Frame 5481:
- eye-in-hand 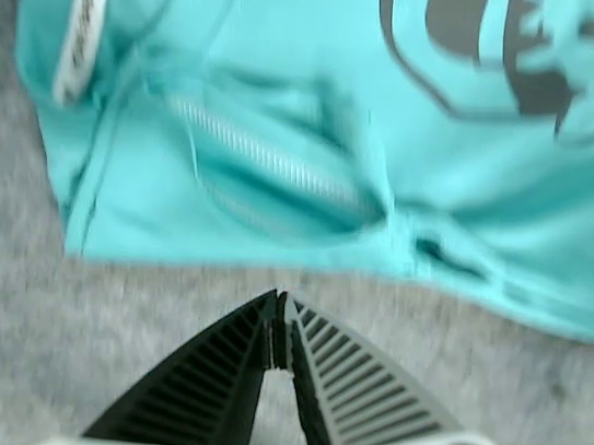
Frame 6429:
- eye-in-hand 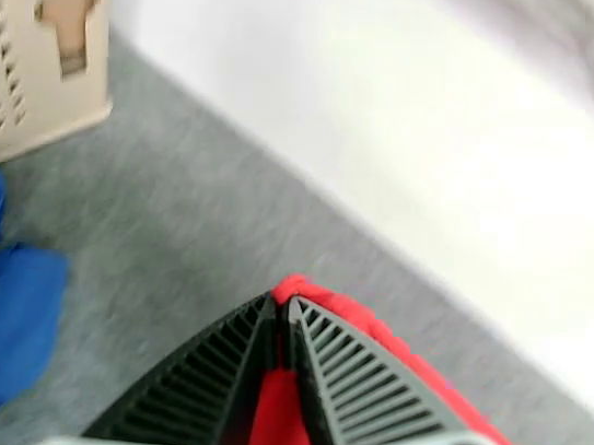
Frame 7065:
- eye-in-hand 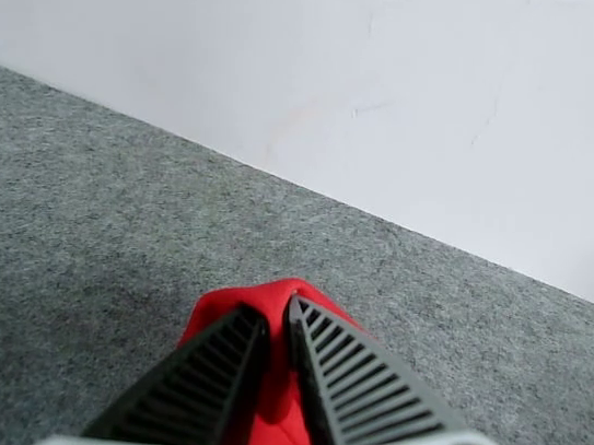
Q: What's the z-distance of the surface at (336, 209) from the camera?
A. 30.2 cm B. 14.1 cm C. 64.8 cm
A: A
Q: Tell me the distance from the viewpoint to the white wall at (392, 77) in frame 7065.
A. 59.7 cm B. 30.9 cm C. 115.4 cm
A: B
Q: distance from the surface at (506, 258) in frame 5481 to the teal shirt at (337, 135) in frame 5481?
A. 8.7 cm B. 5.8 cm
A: A
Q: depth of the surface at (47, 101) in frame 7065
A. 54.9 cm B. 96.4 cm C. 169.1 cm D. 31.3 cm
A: D
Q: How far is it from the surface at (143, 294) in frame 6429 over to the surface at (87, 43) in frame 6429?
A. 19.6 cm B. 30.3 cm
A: A
